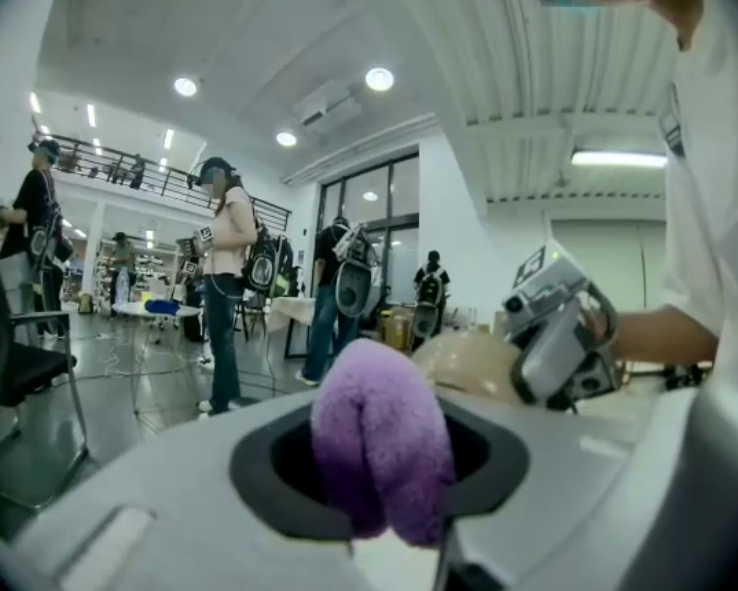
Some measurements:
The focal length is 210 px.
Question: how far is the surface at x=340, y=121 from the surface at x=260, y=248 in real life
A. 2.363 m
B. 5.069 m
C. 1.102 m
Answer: B

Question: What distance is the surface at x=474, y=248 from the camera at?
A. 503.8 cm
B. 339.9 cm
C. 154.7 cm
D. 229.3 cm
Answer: B

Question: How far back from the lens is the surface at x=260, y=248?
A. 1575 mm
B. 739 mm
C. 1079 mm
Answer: C

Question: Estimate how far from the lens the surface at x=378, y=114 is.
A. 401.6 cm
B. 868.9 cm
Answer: A

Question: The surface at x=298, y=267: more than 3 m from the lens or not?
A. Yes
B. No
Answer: A

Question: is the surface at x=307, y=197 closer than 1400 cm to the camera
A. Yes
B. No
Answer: A

